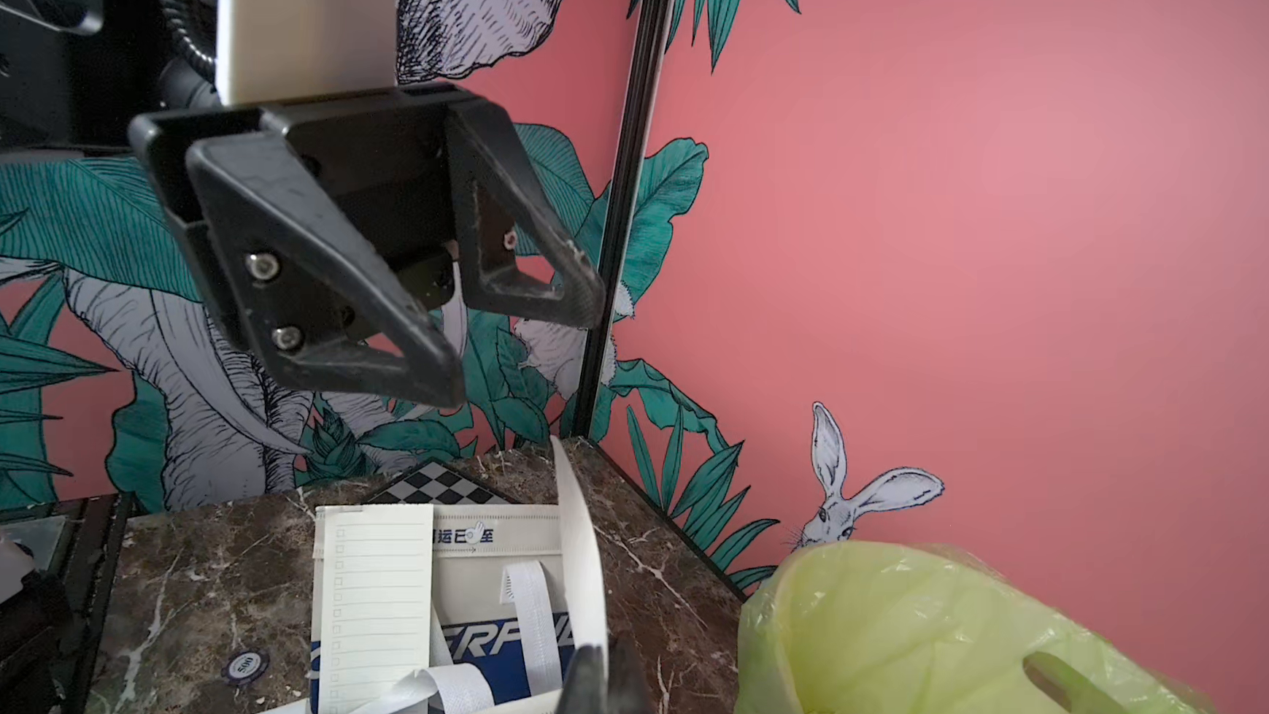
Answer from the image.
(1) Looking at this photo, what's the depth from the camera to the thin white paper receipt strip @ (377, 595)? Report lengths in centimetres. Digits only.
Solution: 33.8
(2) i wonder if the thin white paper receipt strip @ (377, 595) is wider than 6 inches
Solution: no
